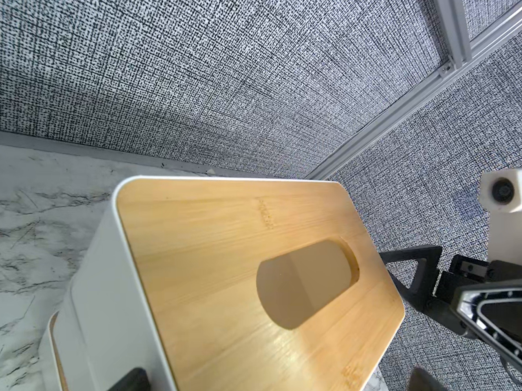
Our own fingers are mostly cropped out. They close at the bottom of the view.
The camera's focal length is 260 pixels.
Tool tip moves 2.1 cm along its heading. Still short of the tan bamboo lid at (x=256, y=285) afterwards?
yes
